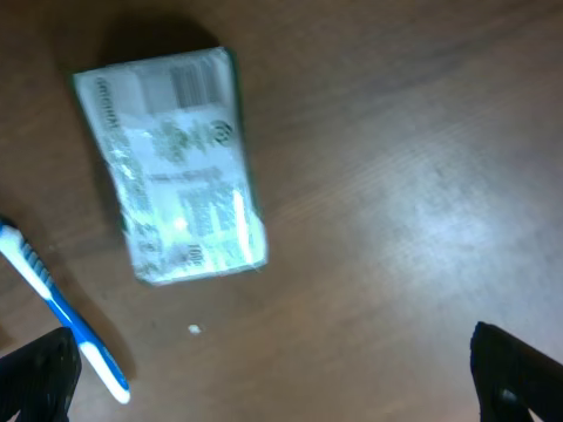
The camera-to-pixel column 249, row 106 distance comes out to 16.1 centimeters.
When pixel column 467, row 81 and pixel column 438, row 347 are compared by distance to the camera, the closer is pixel column 467, row 81.
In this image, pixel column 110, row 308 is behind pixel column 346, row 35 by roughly 4.0 centimeters.
